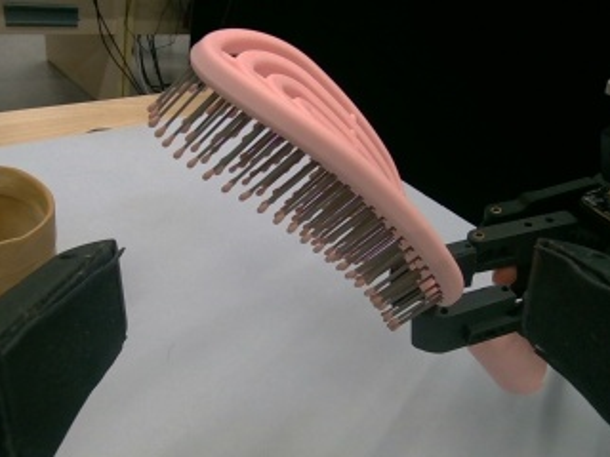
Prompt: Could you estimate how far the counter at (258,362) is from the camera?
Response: 256 millimeters

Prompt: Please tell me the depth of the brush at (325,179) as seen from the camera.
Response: 109 millimeters

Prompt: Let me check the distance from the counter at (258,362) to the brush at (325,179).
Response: 179 millimeters

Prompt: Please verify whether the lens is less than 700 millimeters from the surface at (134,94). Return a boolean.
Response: false

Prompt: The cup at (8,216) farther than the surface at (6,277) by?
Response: 38 millimeters

